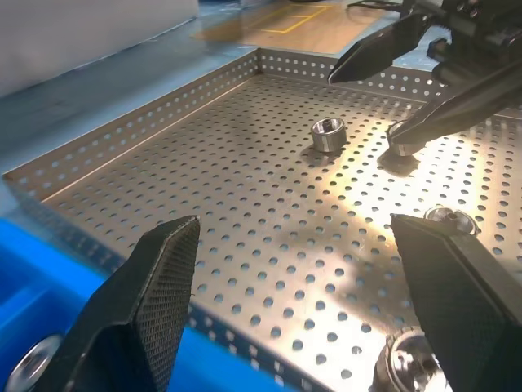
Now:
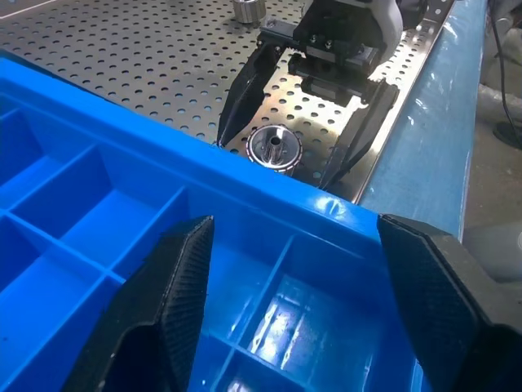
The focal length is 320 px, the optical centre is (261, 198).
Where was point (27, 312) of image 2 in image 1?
out of view
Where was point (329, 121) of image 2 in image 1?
hidden
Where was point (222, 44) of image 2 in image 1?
[307, 181]
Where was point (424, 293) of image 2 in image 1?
on the gripper
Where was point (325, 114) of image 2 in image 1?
hidden
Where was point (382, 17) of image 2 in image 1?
out of view
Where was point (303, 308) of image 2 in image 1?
out of view
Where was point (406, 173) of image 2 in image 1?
out of view
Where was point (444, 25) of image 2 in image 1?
out of view
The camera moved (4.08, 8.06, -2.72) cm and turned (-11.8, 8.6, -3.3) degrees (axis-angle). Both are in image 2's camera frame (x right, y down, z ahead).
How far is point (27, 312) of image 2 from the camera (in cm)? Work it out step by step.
Same point in image 1: out of view, so can't triangulate
Depth ≈ 14.1 cm
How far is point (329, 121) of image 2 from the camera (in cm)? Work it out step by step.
Same point in image 1: hidden, so can't triangulate
Depth ≈ 25.8 cm
